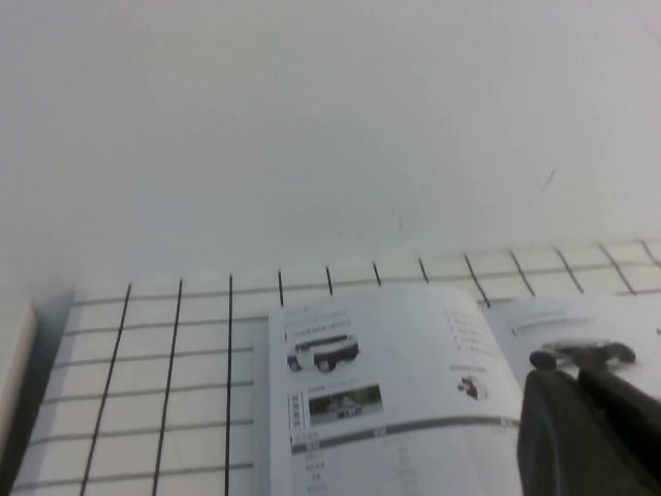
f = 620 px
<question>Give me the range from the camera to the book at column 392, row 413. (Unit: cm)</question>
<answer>44.9 cm</answer>
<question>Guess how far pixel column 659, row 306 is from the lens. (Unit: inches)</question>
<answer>22.8 in</answer>
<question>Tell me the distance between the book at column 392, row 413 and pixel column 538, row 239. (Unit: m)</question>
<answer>0.317 m</answer>
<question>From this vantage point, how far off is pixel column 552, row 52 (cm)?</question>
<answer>55.1 cm</answer>
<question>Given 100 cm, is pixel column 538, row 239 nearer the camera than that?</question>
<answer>yes</answer>
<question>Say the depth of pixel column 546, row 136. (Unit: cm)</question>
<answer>60.1 cm</answer>
